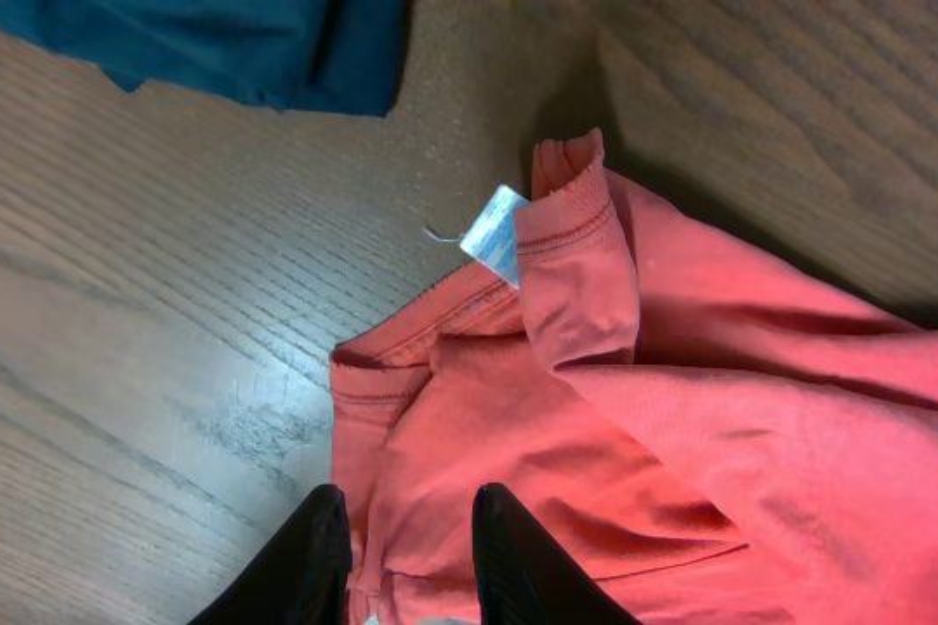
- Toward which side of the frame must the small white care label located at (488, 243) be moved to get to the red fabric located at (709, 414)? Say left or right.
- right
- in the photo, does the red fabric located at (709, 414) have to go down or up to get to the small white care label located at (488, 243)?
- up
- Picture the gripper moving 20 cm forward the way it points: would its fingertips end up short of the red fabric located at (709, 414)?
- nope
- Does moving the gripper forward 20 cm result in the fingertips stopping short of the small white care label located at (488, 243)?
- nope
